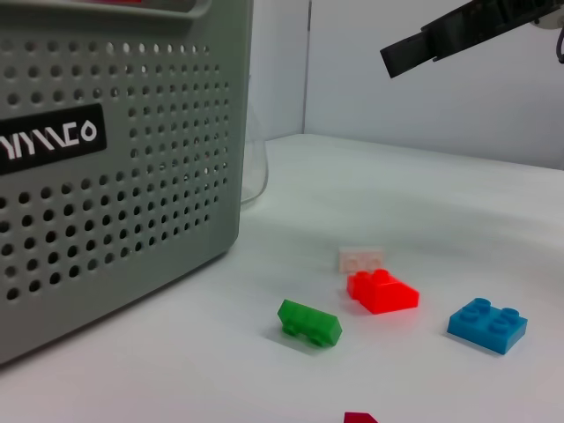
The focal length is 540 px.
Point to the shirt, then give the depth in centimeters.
I don't see any shirt in this image.
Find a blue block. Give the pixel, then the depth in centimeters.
(x=486, y=323), 29.1cm
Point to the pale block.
(x=360, y=257)
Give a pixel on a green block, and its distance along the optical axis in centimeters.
(x=308, y=323), 27.4cm
